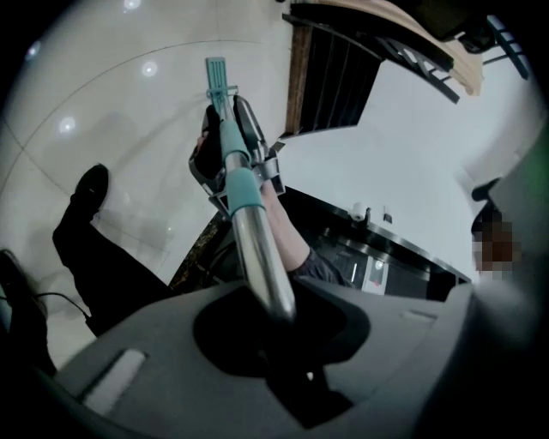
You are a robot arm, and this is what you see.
between the spot at pixel (298, 172) and the spot at pixel (180, 158) which is further from camera
Answer in a sentence.

Depth comparison of the spot at pixel (298, 172) and the spot at pixel (180, 158): the farther is the spot at pixel (298, 172).

Check whether the distance from the camera to the spot at pixel (292, 157) is below 2700mm.

Yes

Which of the spot at pixel (175, 178) or the spot at pixel (181, 242) is the shorter distance from the camera? Answer in a sentence.

For the spot at pixel (175, 178) versus the spot at pixel (181, 242), closer to the camera is the spot at pixel (175, 178).

Which one is farther, camera-wise: the spot at pixel (189, 243) or the spot at pixel (253, 123)? Answer in a sentence.

Of the spot at pixel (189, 243) and the spot at pixel (253, 123), the one with the larger depth is the spot at pixel (189, 243).

